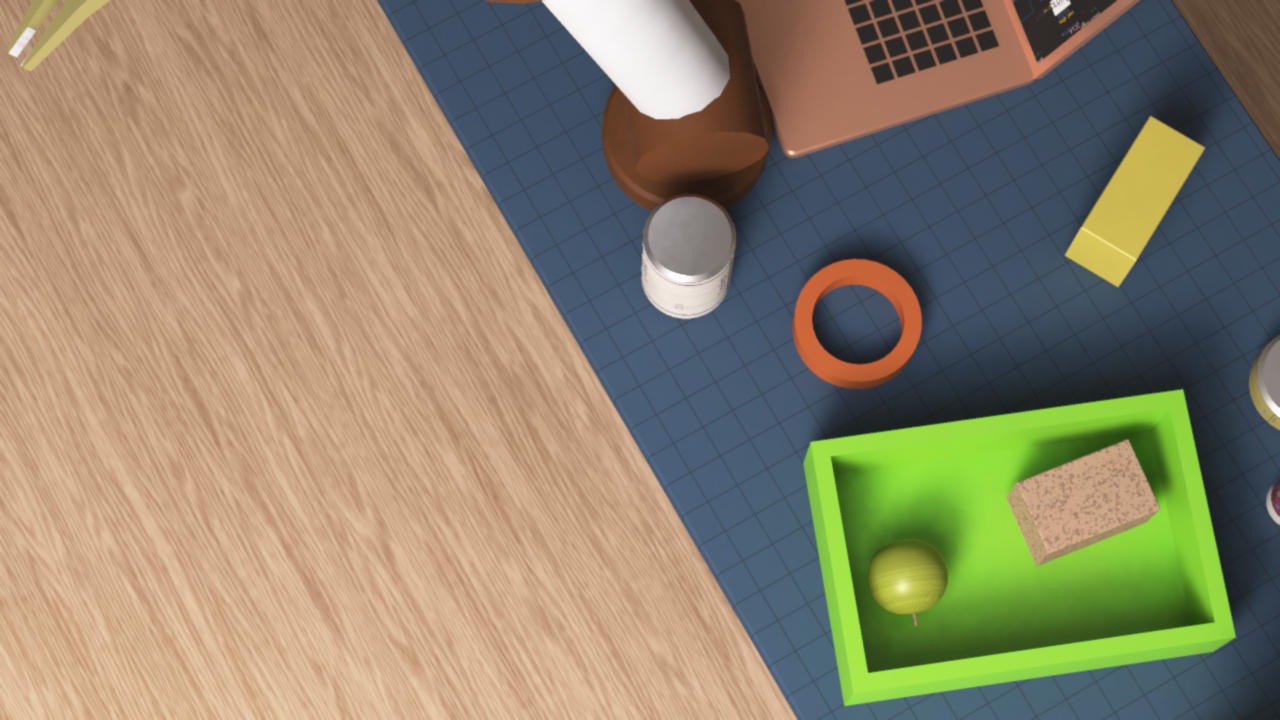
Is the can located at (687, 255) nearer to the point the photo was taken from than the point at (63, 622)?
Yes
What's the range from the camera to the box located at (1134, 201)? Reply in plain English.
Roughly 1.98 meters.
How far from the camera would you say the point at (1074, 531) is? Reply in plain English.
It's 1.93 meters away.
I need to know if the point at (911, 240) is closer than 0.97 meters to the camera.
No
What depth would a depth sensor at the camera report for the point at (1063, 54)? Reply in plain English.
Approximately 2.05 meters.
